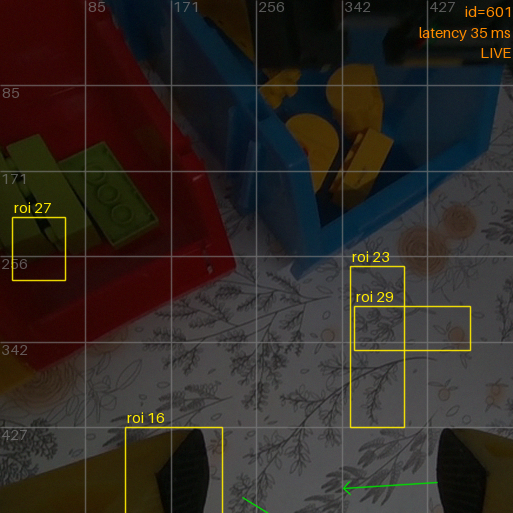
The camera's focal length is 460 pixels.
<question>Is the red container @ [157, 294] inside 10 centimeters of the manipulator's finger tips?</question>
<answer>Nope</answer>
